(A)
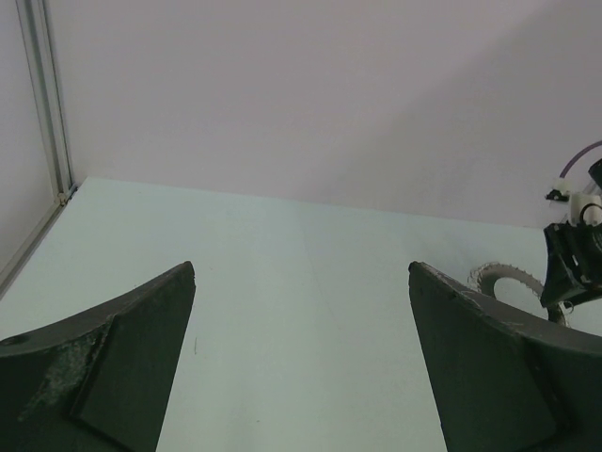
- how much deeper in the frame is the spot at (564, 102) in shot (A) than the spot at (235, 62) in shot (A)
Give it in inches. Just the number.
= 5.0
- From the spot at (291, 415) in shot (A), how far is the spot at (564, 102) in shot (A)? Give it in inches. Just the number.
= 31.8
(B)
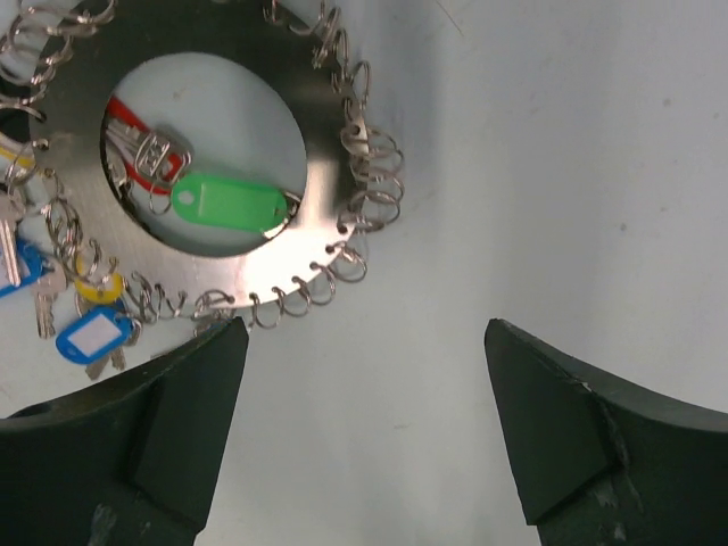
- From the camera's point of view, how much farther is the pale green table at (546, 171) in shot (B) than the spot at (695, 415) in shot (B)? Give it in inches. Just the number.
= 5.3
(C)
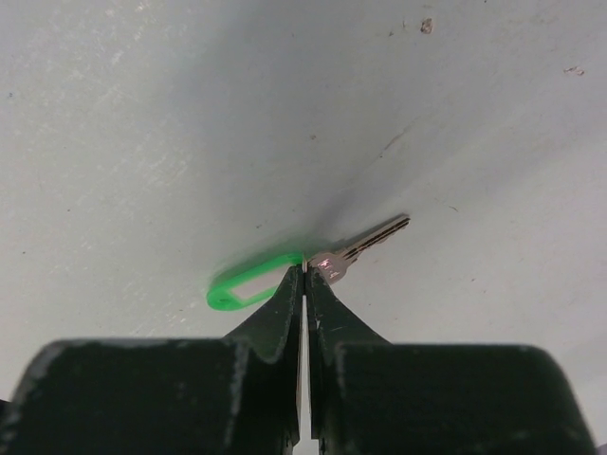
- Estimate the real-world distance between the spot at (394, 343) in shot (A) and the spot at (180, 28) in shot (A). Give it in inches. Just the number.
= 23.5
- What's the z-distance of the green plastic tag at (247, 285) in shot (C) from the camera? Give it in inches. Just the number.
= 6.4
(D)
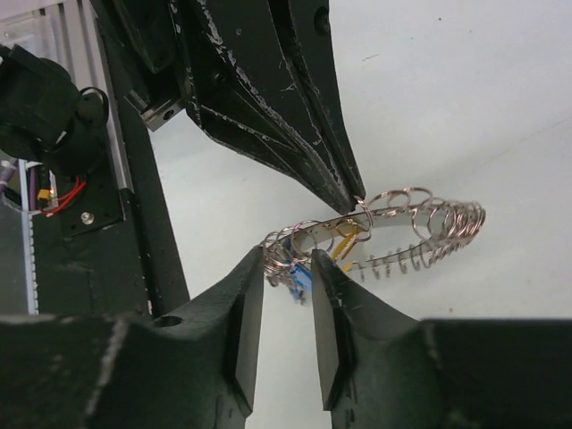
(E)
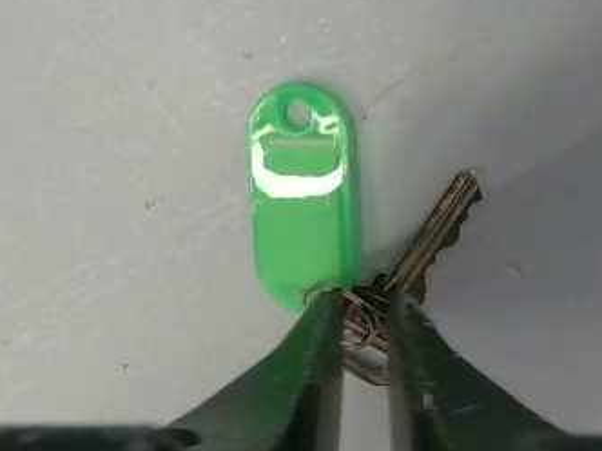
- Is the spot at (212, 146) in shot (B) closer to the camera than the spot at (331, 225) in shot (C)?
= no
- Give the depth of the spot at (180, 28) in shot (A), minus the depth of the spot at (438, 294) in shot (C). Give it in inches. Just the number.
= 15.6
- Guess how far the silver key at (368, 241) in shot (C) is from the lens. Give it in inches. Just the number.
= 6.2
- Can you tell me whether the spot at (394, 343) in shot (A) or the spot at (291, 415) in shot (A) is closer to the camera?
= spot at (291, 415) in shot (A)
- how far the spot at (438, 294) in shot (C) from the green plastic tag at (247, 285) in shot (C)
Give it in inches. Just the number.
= 3.9
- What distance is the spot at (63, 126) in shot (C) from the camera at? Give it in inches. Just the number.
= 4.3
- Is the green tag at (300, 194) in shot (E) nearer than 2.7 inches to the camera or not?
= no
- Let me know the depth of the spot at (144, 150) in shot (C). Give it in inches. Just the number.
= 4.6
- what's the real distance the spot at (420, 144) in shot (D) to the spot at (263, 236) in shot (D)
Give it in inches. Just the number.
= 8.6
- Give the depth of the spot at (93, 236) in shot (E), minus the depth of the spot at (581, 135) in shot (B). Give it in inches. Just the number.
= -1.1
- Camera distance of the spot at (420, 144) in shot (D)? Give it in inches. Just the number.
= 16.5
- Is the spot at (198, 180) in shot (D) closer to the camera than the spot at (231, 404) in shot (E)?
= no
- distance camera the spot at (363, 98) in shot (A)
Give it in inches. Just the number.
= 27.4
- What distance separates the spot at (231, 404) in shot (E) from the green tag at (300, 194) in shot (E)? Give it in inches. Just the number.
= 2.6
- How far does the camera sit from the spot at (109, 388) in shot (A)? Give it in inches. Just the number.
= 3.4
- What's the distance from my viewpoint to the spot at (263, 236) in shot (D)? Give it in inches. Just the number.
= 15.3
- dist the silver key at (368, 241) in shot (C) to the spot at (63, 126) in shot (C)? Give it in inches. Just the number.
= 4.5
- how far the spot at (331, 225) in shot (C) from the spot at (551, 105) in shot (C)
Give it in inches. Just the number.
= 3.6
